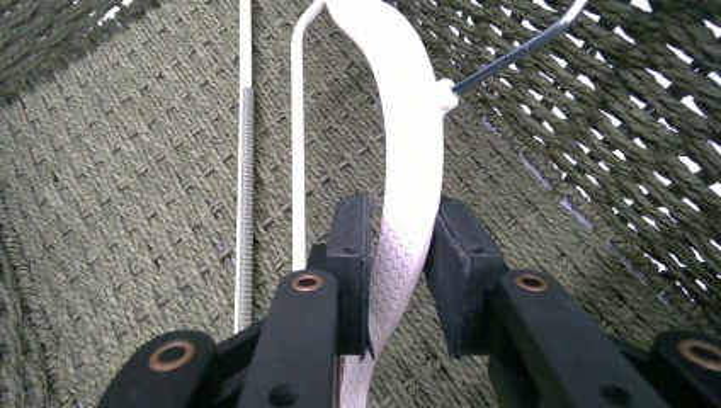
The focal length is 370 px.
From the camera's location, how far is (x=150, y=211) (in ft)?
0.662

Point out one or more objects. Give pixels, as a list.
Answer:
- white hanger (407, 160)

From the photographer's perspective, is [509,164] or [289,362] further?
[509,164]

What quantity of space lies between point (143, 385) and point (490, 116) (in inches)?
7.09

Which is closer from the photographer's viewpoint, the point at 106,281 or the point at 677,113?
the point at 677,113

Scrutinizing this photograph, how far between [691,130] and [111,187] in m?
0.260

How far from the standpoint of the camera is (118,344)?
0.602 feet

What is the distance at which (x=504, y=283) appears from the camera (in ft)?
0.230

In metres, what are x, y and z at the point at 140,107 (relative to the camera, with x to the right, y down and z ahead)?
(-0.135, -0.058, 0.223)

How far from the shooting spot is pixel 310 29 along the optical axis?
222 millimetres

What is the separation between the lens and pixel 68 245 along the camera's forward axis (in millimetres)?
204

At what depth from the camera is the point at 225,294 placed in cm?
18.3

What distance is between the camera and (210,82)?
0.222 m

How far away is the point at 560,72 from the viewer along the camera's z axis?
13.0cm

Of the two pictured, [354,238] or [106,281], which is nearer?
[354,238]

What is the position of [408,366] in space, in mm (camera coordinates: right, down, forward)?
(21, 71, 161)

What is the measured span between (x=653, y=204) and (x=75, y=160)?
0.959 feet

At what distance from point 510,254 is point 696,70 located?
96mm
